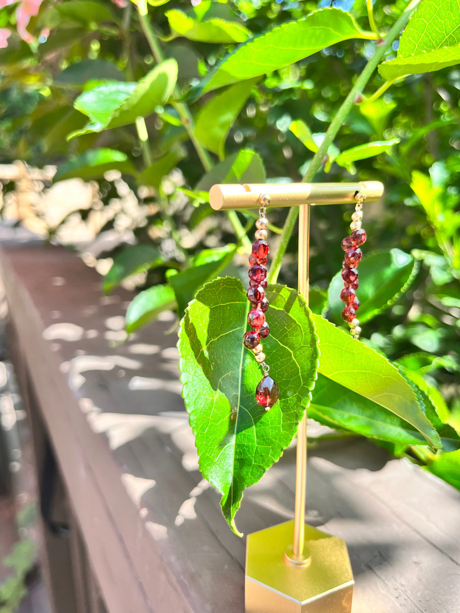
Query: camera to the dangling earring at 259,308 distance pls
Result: Looks like 18.5 cm.
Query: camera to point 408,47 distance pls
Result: Looks like 20.3 cm.
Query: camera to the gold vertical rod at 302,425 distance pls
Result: Looks like 21.8 cm.
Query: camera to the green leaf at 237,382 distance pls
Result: Looks like 20.0 cm.
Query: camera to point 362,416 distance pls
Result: Looks like 23.6 cm.
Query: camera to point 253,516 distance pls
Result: Looks like 26.9 cm.
